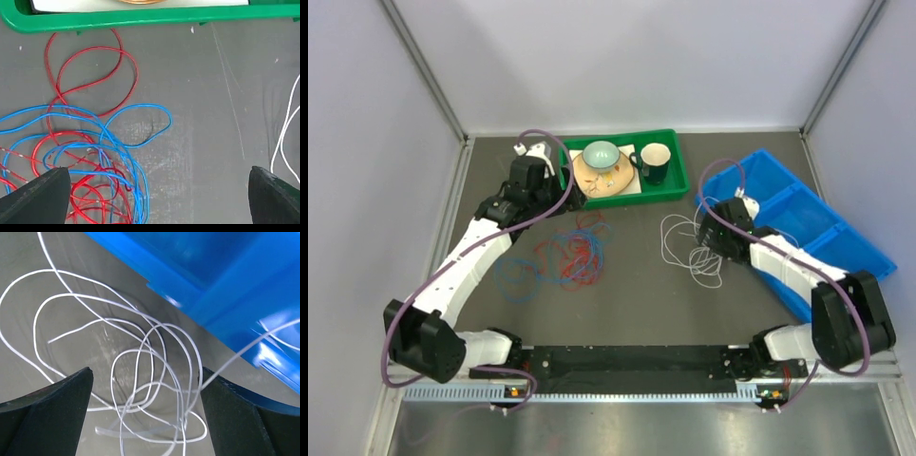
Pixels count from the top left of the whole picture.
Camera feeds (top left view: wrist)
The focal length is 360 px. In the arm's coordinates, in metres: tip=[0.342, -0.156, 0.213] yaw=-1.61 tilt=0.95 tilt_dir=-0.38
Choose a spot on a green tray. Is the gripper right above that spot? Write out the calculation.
Green tray: pixel (177, 11)
Spot straight below the gripper: (70, 151)
Offset right in the picture ≈ 0.076 m
Offset up in the picture ≈ 0.116 m
Picture right, in the arm's axes = (cos(yaw), sin(yaw)) = (cos(-1.61), sin(-1.61)) = (-0.039, -0.999)
Picture up, in the arm's axes = (-sin(yaw), cos(yaw)) = (0.999, -0.039)
Move = offset right × picture right + offset up × picture up = 0.076 × (-0.039, -0.999) + 0.116 × (0.999, -0.039) = (0.113, -0.080) m
New position = tip + move = (0.342, -0.156) + (0.113, -0.080) = (0.455, -0.236) m
Length of the move = √(0.113² + (-0.080)²) = 0.138 m
Lined up (within 0.02 m)? 0.138 ≥ 0.02, so no
